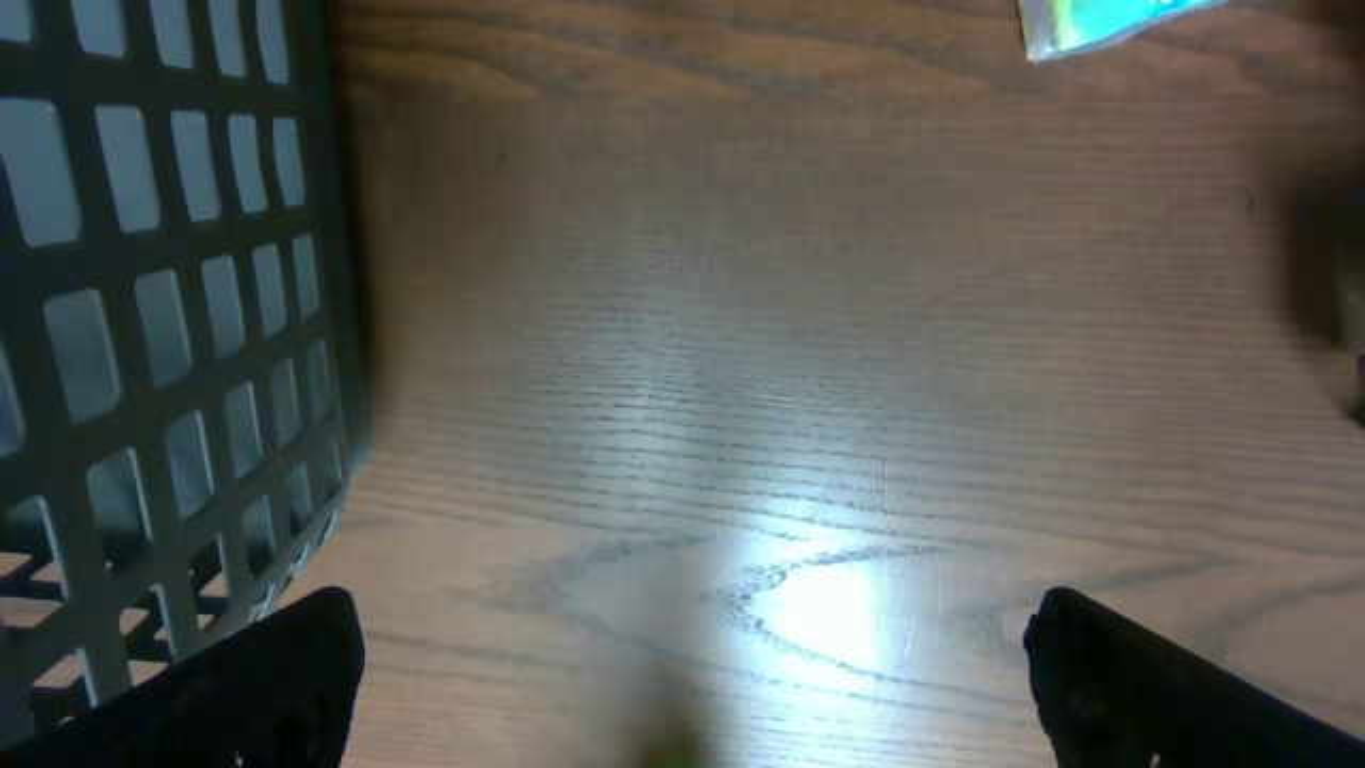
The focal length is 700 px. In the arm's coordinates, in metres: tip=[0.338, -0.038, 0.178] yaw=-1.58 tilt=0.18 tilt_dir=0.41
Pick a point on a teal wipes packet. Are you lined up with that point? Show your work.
Teal wipes packet: at (1054, 33)
Where the gripper would land: (720, 333)
Error right in the picture ≈ 0.099 m
Error up in the picture ≈ 0.103 m
Picture right, in the arm's axes = (cos(yaw), sin(yaw)) = (cos(-1.58), sin(-1.58)) = (-0.009, -1.000)
Picture up, in the arm's axes = (-sin(yaw), cos(yaw)) = (1.000, -0.009)
Move = error right × picture right + error up × picture up = 0.099 × (-0.009, -1.000) + 0.103 × (1.000, -0.009) = (0.102, -0.100) m
Goal = tip + move = (0.338, -0.038) + (0.102, -0.100) = (0.440, -0.138) m
Length of the move = √(0.102² + (-0.100)²) = 0.143 m
Lined up (within 0.02 m)? 0.143 ≥ 0.02, so no
